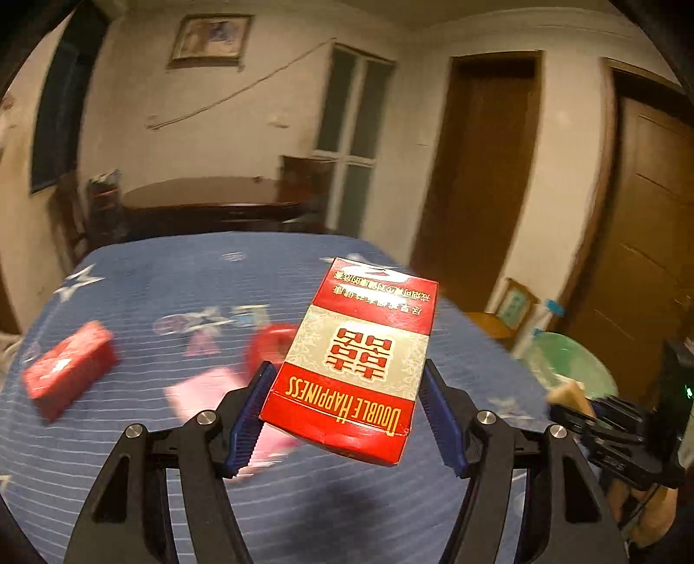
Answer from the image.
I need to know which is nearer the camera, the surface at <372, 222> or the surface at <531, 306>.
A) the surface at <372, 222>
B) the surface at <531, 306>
B) the surface at <531, 306>
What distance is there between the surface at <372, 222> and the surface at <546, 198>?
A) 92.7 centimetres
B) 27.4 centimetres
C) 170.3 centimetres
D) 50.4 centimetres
C) 170.3 centimetres
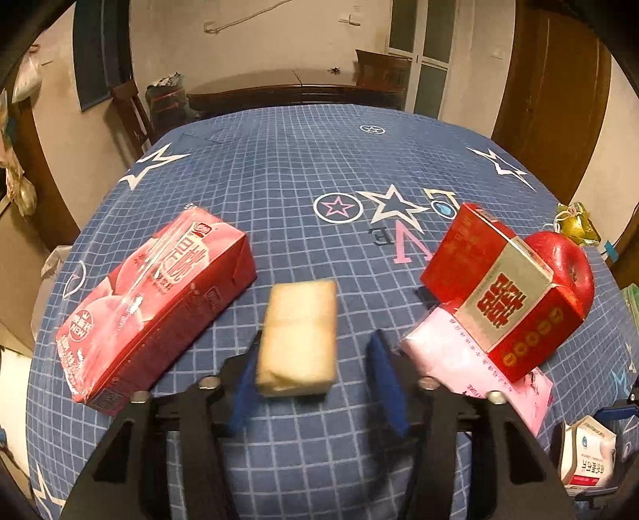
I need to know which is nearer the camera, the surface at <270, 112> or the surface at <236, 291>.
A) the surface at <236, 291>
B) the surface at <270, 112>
A) the surface at <236, 291>
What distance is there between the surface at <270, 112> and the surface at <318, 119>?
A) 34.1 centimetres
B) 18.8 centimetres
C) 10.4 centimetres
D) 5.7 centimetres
C) 10.4 centimetres
